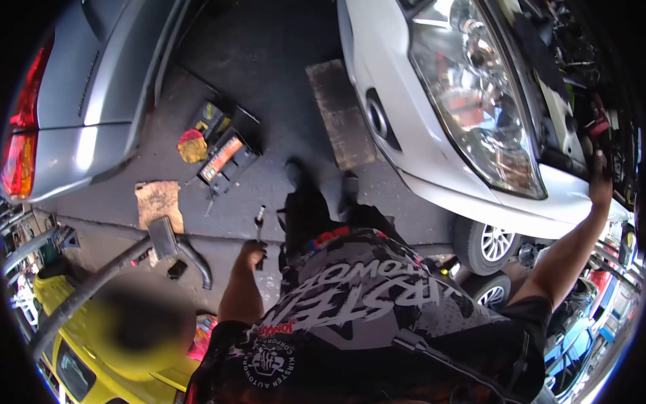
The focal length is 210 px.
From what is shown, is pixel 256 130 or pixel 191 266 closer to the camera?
pixel 256 130

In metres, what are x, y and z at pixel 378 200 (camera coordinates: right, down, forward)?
(0.363, -0.013, 1.373)

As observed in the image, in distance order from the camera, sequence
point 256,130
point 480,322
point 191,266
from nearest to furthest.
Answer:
1. point 480,322
2. point 256,130
3. point 191,266

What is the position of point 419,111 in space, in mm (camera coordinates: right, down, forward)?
(185, -177, 357)

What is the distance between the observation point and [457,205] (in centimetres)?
52.2

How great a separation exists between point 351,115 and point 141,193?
1641 millimetres

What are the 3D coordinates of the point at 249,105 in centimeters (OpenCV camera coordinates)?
(-46.3, -61.1, 120.1)

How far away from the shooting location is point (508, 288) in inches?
58.84

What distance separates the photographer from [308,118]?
124.3cm

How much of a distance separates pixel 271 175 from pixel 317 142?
34.6cm

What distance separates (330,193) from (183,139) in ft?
3.221

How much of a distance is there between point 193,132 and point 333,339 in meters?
1.220

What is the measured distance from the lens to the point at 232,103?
1177 mm

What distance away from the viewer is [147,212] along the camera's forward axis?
126.3 cm

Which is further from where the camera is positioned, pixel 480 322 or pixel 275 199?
pixel 275 199

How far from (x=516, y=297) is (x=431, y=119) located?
0.390 metres

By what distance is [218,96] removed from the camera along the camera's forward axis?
115.4 cm

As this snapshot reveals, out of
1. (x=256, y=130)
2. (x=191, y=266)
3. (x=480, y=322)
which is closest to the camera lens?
(x=480, y=322)

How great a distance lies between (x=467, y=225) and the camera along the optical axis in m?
1.254

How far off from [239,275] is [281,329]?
0.347m

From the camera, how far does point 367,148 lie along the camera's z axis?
0.985m

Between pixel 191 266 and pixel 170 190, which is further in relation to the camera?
pixel 191 266

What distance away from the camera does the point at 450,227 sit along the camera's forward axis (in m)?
1.567
